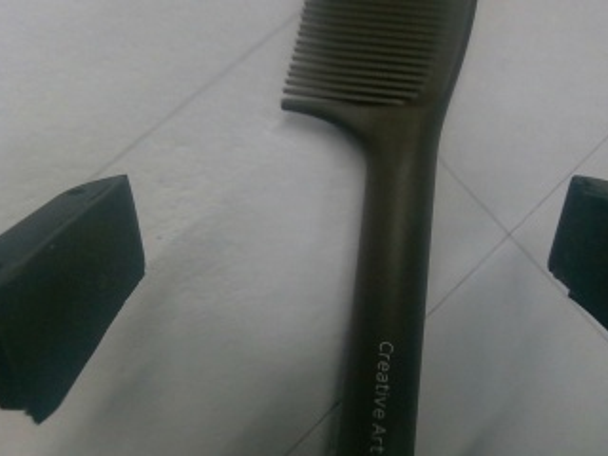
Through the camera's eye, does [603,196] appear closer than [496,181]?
Yes

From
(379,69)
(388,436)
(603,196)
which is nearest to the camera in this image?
(603,196)

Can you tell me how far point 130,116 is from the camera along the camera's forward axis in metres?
0.122

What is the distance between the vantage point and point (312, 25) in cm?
12.3

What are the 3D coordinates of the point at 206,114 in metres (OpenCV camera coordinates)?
(-0.029, -0.033, 0.123)

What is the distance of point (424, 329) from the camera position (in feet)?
0.350

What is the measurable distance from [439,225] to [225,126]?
70 millimetres

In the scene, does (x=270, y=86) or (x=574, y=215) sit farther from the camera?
(x=270, y=86)

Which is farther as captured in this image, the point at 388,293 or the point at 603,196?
the point at 388,293

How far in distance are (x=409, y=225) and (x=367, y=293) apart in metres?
0.021

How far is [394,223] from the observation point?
0.353ft

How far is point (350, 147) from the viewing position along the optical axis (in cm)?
12.2

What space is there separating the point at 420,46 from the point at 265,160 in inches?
2.22

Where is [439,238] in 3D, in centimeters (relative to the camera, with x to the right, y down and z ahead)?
(4.0, 0.3, 12.0)

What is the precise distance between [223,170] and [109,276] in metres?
0.052

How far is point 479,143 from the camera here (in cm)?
12.3

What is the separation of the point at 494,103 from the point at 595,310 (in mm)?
72

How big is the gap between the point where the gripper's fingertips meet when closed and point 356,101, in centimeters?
3.3

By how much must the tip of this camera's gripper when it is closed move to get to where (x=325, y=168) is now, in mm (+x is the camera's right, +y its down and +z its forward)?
(-2, -13, 14)

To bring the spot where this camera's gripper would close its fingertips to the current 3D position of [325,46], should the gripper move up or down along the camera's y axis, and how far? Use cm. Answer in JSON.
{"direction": "up", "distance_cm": 4.9}

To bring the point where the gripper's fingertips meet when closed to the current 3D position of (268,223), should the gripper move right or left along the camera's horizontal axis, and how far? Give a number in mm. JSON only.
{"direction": "left", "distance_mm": 19}

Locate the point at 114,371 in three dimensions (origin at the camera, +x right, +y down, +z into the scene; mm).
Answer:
(-51, 39, 113)

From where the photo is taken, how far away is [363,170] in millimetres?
122

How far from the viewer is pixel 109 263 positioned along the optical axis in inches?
3.03

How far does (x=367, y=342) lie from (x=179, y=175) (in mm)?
70

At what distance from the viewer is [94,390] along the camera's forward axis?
113 mm

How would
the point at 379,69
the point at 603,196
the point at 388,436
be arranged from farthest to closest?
the point at 379,69 > the point at 388,436 > the point at 603,196
